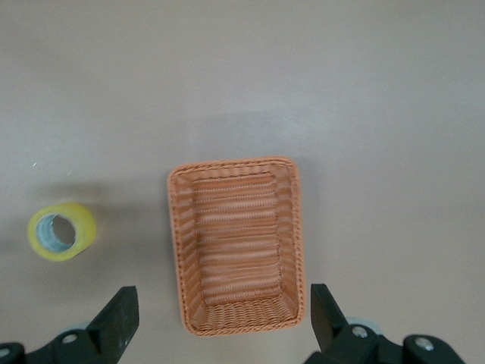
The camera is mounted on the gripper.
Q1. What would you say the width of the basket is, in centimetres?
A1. about 24.1 cm

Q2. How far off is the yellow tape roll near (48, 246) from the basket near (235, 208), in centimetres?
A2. about 37.6 cm

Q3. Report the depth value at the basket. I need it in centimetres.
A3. about 60.7 cm

